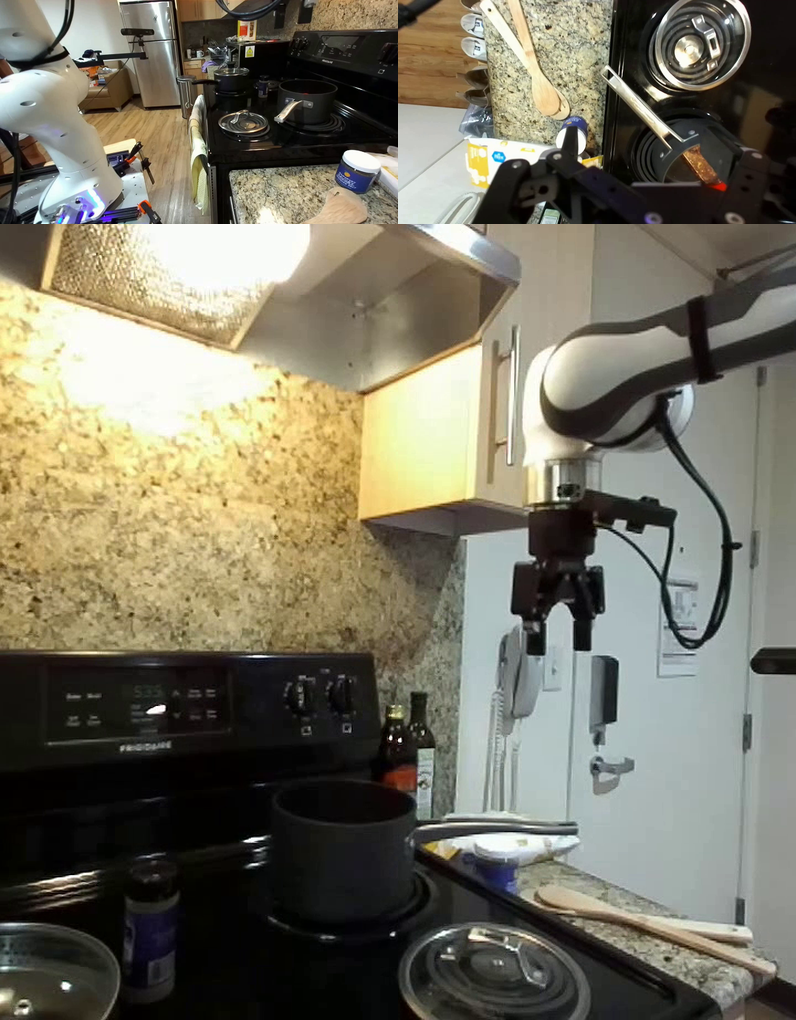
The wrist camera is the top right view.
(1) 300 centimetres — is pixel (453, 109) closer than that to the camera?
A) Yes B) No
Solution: A
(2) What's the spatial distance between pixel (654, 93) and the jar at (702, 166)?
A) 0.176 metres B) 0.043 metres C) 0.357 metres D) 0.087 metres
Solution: A
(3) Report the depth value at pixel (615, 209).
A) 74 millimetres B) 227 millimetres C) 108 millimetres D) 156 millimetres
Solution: A
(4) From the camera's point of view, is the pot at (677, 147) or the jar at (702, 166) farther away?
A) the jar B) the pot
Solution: A
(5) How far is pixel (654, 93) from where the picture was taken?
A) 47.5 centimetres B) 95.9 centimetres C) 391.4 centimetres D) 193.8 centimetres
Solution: A
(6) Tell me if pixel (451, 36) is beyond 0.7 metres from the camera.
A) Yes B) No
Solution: A
